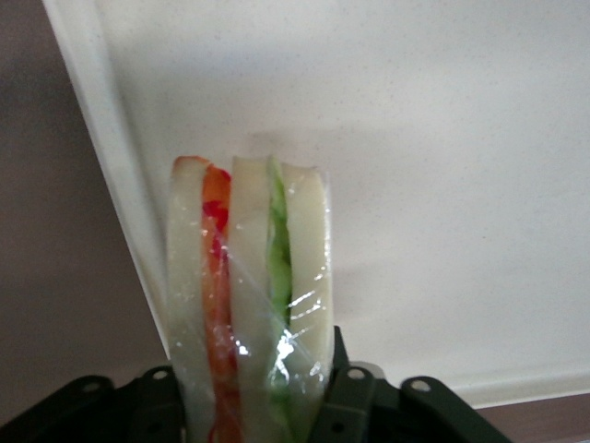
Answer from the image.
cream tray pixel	(415, 138)
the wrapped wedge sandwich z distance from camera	10.2 cm
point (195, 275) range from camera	10.3 cm
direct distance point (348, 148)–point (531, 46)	8.1 cm
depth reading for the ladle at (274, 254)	not in this picture
